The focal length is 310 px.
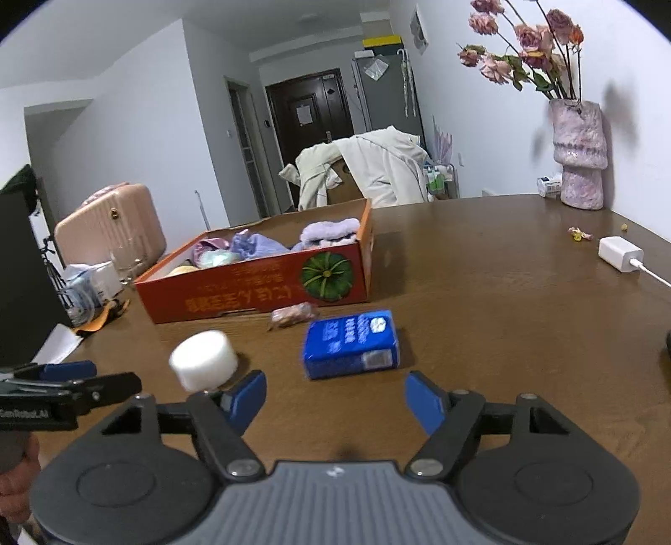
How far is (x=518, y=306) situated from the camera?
269 mm

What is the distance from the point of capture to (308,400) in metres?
0.23

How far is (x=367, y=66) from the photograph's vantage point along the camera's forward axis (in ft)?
7.71

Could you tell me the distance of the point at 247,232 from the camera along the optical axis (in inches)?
20.38

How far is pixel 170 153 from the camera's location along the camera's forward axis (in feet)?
8.09

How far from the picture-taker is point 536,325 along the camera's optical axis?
0.24 metres

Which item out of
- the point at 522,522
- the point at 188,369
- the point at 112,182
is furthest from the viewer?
the point at 112,182

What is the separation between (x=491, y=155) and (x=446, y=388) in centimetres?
136.1

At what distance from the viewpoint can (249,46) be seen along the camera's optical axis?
311.1 cm

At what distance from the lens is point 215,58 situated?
2483mm

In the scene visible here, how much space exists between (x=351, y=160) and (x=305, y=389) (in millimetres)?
1087

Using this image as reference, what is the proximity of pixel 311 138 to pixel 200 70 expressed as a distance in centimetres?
229.9

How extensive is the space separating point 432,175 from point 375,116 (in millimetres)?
1344

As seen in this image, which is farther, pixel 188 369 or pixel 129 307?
pixel 129 307

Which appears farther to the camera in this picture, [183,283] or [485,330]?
[183,283]

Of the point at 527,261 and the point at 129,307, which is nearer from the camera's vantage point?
the point at 527,261

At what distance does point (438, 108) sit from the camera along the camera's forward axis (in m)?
1.88

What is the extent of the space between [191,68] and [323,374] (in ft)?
10.46

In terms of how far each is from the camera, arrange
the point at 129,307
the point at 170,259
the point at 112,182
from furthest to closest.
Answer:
the point at 112,182, the point at 129,307, the point at 170,259

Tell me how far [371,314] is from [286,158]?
4.88 m

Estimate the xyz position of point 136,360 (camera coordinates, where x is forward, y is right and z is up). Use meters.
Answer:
(0.330, -0.254, -0.072)

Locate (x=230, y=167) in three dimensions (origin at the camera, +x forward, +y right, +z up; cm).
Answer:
(292.8, -111.9, 143.1)

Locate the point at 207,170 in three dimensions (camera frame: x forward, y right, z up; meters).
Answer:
(2.565, -1.221, 1.248)
